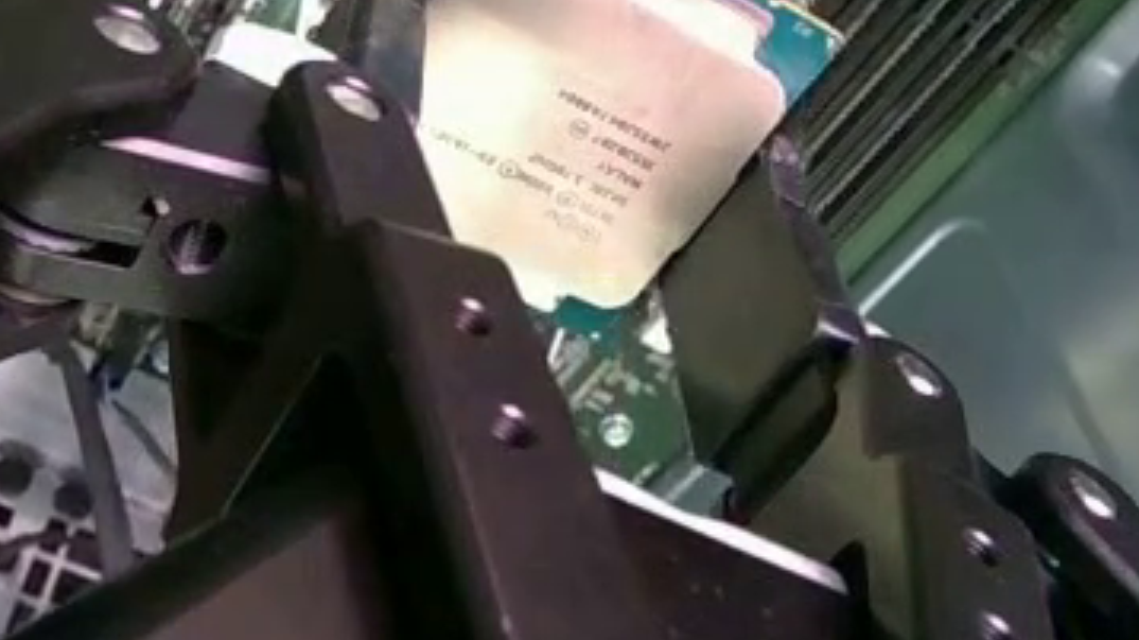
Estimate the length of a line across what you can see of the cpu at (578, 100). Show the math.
True span ≈ 4.2 cm
Edges: (427, 11), (725, 187)
Apparent span = √((725 − 427)² + (187 − 11)²) = 346 px
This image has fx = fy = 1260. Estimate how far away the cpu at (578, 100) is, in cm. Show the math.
Distance from the camera = focal length × true span / apparent span = 1260 × 4.2 / 346 = 15.3 cm
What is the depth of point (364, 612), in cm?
6.9
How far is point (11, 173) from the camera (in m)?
0.091
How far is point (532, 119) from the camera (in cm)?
14.7
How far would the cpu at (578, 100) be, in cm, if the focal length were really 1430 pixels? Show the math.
Distance from the camera = focal length × true span / apparent span = 1430 × 4.2 / 346 = 17.4 cm
